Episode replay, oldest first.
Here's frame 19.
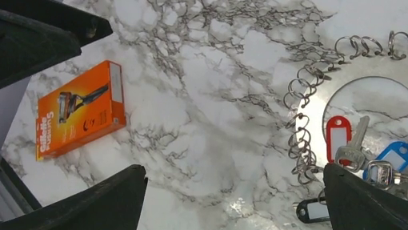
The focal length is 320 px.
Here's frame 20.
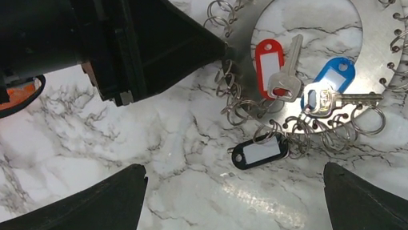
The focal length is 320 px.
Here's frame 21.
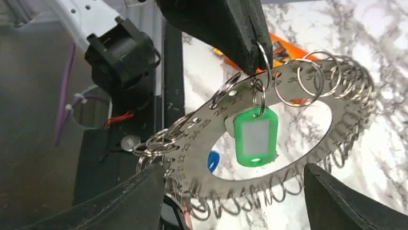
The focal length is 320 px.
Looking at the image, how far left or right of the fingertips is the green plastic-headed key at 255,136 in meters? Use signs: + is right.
0.012

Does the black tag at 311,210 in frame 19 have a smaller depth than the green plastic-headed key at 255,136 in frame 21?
Nope

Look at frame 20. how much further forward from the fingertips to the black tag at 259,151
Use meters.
0.067

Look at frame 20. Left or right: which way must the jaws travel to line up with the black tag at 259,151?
right

